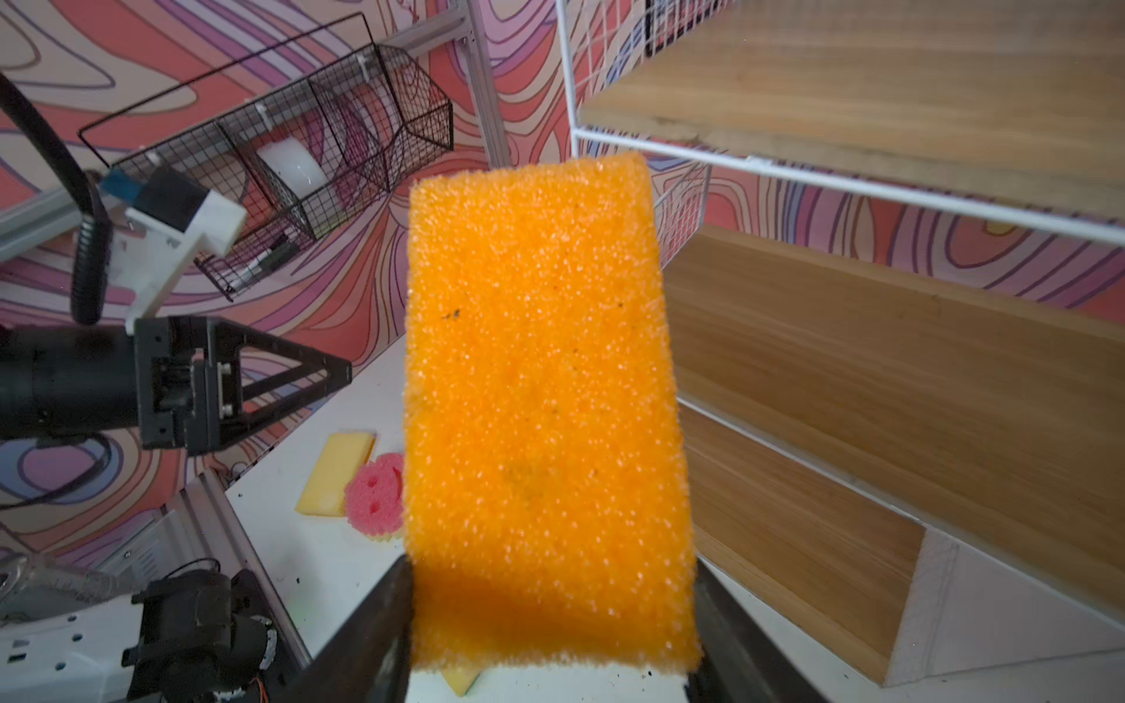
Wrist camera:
Please check if the orange-topped sponge's width goes beyond 0.09 m.
1. No
2. Yes
1
How much distance separates the camera from the orange-topped sponge?
1. 0.057 m
2. 0.097 m
2
